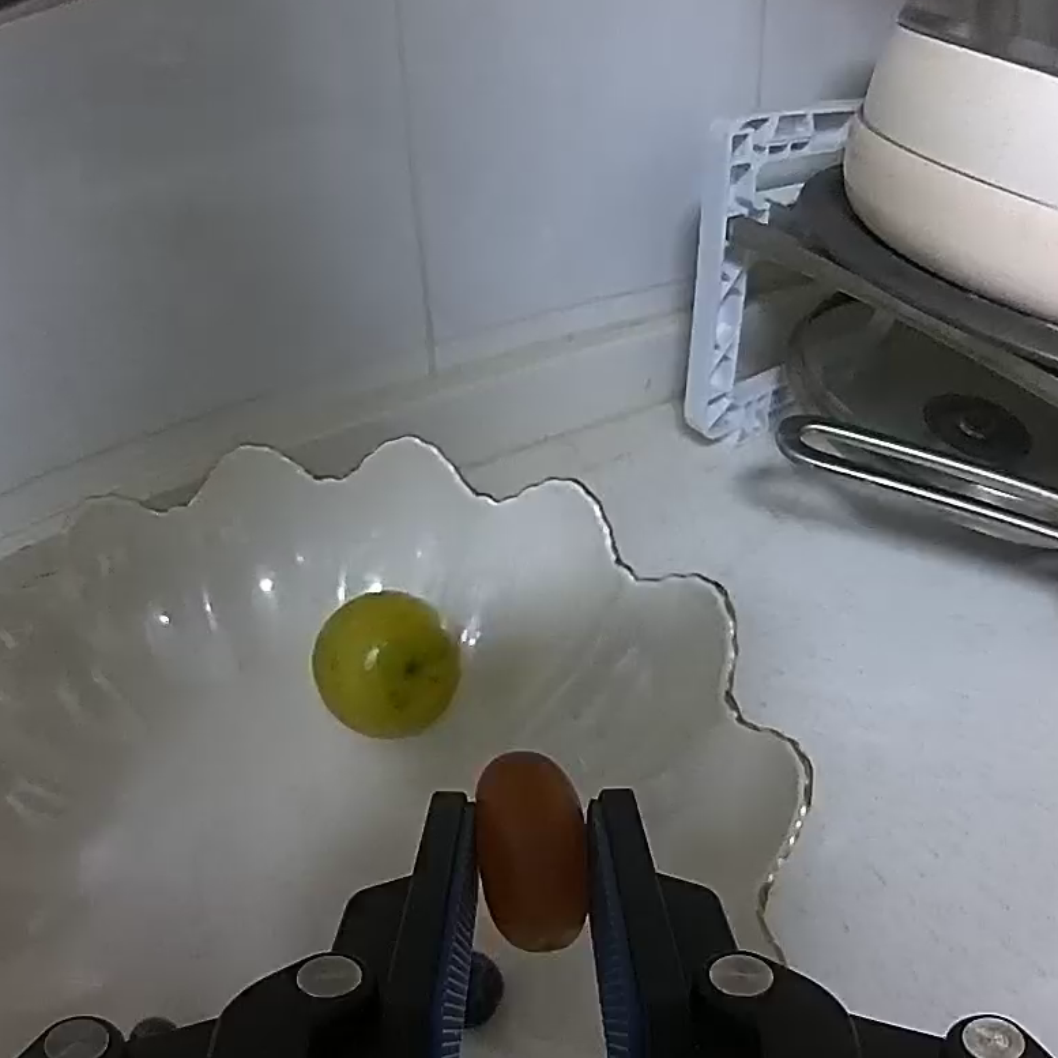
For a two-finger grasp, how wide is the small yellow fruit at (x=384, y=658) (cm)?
About 4.7 centimetres
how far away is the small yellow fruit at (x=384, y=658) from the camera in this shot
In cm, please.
About 25.8 centimetres
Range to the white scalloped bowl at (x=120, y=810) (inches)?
About 10.2 inches
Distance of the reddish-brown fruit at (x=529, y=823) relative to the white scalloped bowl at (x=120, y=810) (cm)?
About 20.7 centimetres
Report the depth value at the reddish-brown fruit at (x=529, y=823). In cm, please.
About 11.3 centimetres
